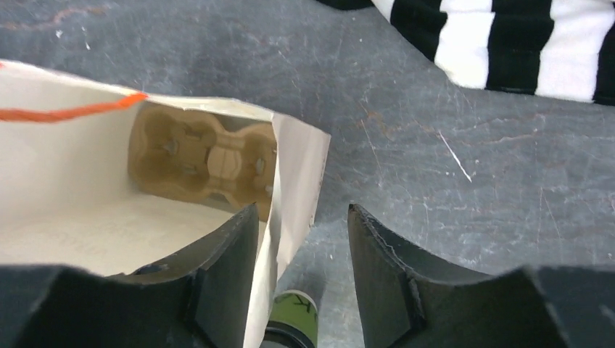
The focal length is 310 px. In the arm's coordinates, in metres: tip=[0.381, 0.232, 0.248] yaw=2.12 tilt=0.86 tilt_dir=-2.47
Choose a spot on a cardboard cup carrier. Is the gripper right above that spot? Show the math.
Cardboard cup carrier: at (206, 155)
Going straight down, the gripper lands at: (333, 181)
Offset right in the picture ≈ -0.141 m
Offset up in the picture ≈ 0.030 m
Picture right, in the arm's axes = (cos(yaw), sin(yaw)) = (cos(2.12), sin(2.12)) = (-0.522, 0.853)
Picture up, in the arm's axes = (-sin(yaw), cos(yaw)) = (-0.853, -0.522)
Move = offset right × picture right + offset up × picture up = -0.141 × (-0.522, 0.853) + 0.030 × (-0.853, -0.522) = (0.048, -0.136) m
Goal = tip + move = (0.381, 0.232) + (0.048, -0.136) = (0.429, 0.096) m
Distance to move = √(0.048² + (-0.136)²) = 0.144 m
Lined up (within 0.02 m)? 0.144 ≥ 0.02, so no
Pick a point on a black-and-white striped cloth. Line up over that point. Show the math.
Black-and-white striped cloth: at (523, 43)
Going straight down, the gripper lands at: (333, 181)
Offset right in the picture ≈ 0.203 m
Offset up in the picture ≈ 0.148 m
Picture right, in the arm's axes = (cos(yaw), sin(yaw)) = (cos(2.12), sin(2.12)) = (-0.522, 0.853)
Picture up, in the arm's axes = (-sin(yaw), cos(yaw)) = (-0.853, -0.522)
Move = offset right × picture right + offset up × picture up = 0.203 × (-0.522, 0.853) + 0.148 × (-0.853, -0.522) = (-0.232, 0.096) m
Goal = tip + move = (0.381, 0.232) + (-0.232, 0.096) = (0.149, 0.328) m
Distance to move = √((-0.232)² + 0.096²) = 0.251 m
Already lined up (within 0.02 m)? 0.251 ≥ 0.02, so no
